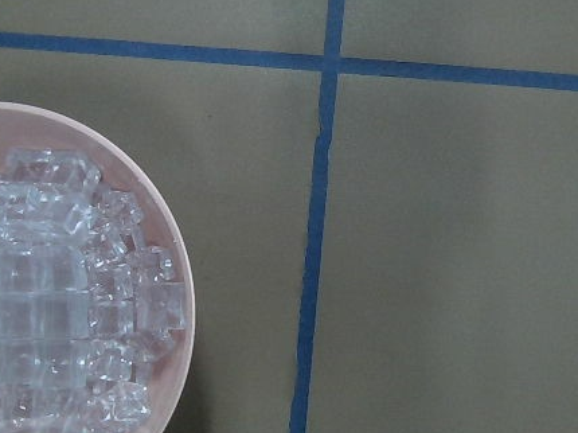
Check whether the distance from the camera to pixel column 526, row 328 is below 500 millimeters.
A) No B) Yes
B
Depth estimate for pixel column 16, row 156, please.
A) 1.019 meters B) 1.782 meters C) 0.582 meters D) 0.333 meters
D
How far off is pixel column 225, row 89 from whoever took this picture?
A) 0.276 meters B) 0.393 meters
B
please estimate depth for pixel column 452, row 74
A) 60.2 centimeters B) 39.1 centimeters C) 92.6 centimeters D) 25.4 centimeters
B
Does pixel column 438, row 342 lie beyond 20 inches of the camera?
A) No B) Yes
A
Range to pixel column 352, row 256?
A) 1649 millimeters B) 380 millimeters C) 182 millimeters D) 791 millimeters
B
